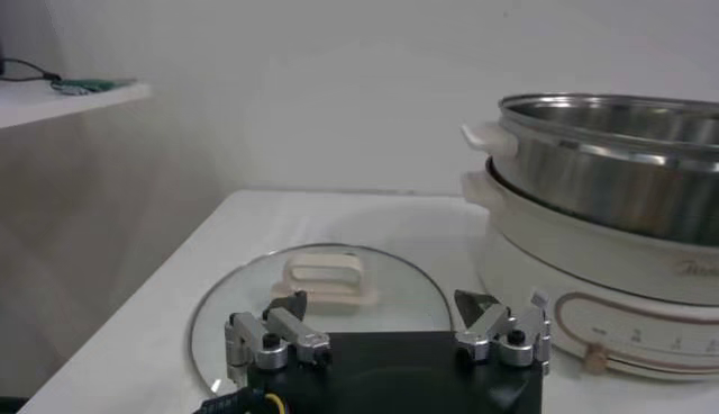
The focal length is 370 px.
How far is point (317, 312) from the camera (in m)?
0.418
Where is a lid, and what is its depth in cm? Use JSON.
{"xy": [385, 296], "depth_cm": 44.5}
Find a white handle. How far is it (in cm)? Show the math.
Location: (488, 138)
Edges: (465, 140), (517, 140)
Apparent size = 517 - 465 = 52 px
True size ~ 4.8 cm
Distance = focal length * true size / apparent size = 370 * 4.8 / 52 = 34.2 cm
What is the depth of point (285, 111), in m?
0.693
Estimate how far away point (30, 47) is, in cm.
66.9
